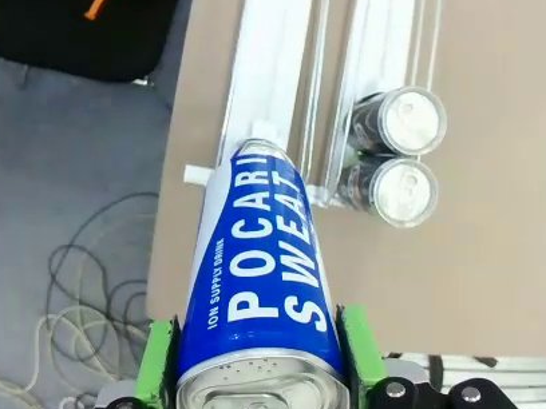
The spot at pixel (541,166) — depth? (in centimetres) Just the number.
54.2
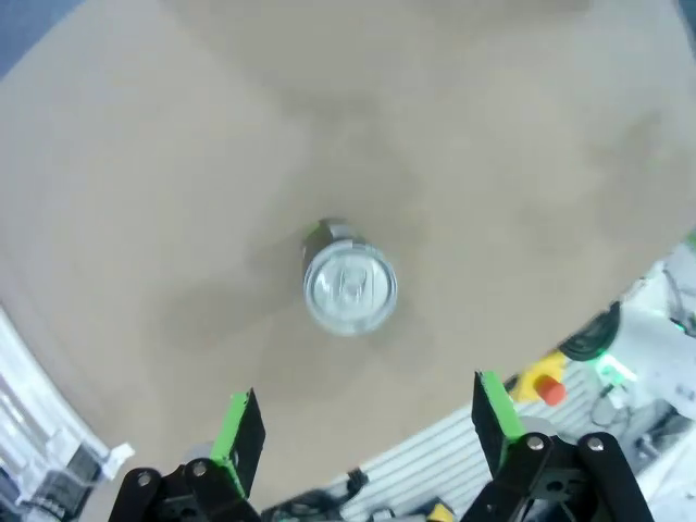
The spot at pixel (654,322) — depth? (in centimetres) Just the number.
54.3
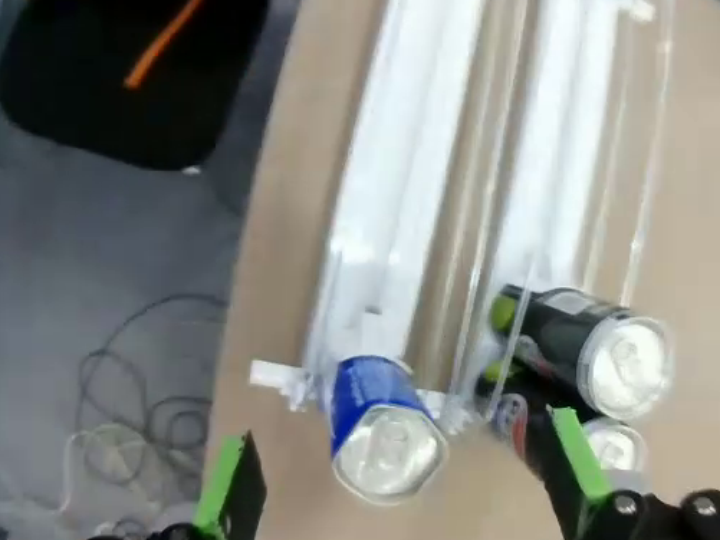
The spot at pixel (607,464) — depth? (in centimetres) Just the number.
23.8
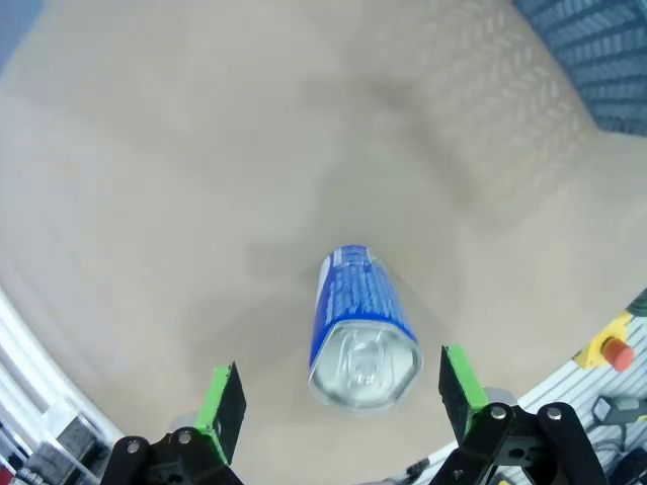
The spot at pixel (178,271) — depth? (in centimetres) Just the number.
28.7
